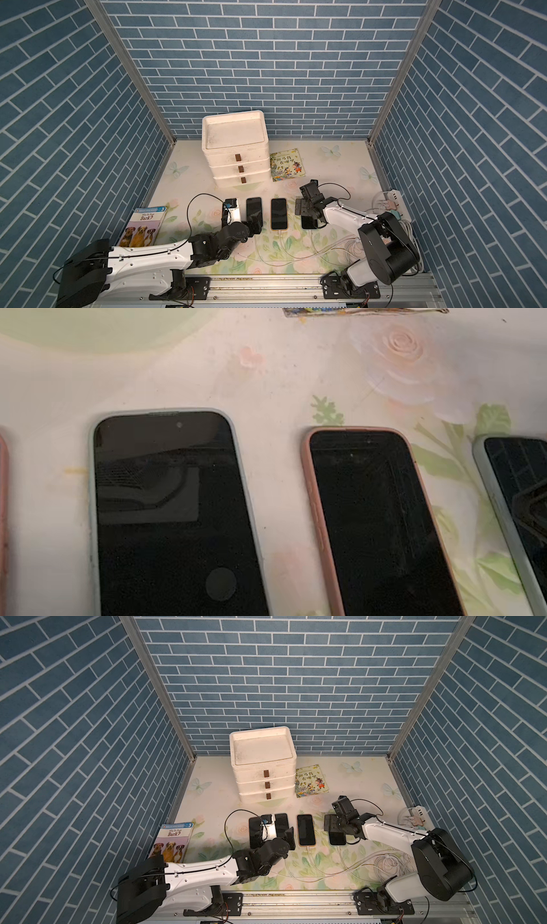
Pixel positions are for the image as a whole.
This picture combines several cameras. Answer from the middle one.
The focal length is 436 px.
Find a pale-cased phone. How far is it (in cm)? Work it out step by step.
Location: (181, 566)
Endpoints: (98, 594), (263, 581)
Size in the image = sqrt((263 - 98)**2 + (594 - 581)**2) = 166 px
True size ~ 7.1 cm
Distance = focal length * true size / size in the image = 436 * 7.1 / 166 = 18.6 cm
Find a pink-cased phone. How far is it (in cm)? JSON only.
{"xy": [395, 580], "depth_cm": 23.1}
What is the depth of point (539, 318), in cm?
45.8
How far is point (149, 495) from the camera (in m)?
0.209
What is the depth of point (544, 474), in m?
0.313
